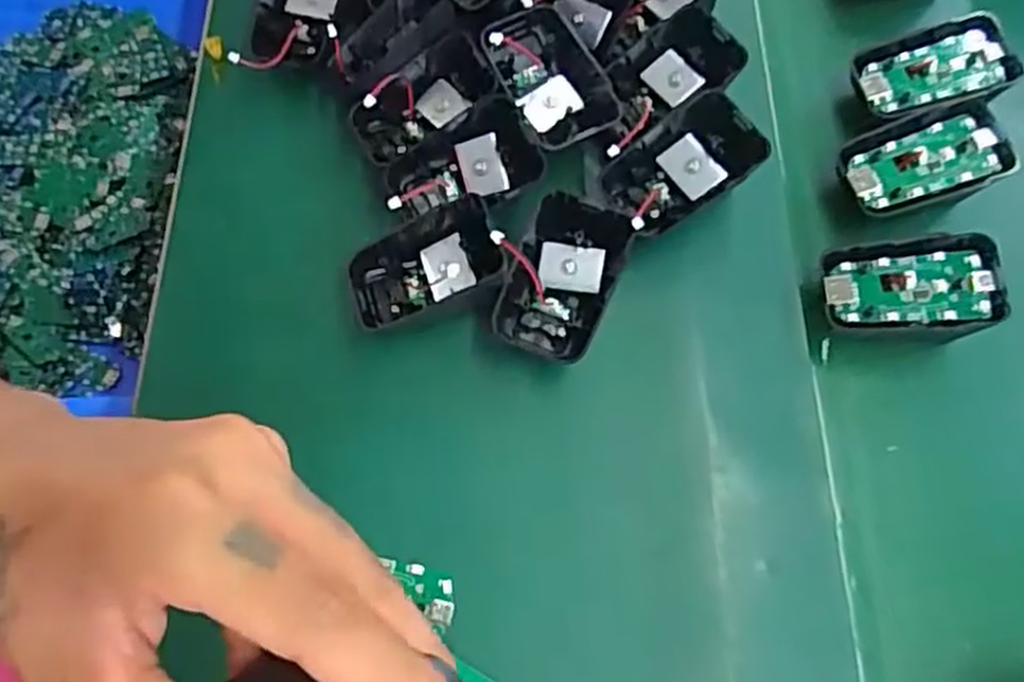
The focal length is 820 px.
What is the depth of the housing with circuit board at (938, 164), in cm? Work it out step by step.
Edges: (840, 186), (1008, 140)
Physical span ~ 8.3 cm
Span in the image = sqrt((1008 - 840)**2 + (186 - 140)**2) = 174 px
Depth = focal length * physical span / span in the image = 820 * 8.3 / 174 = 39.1 cm
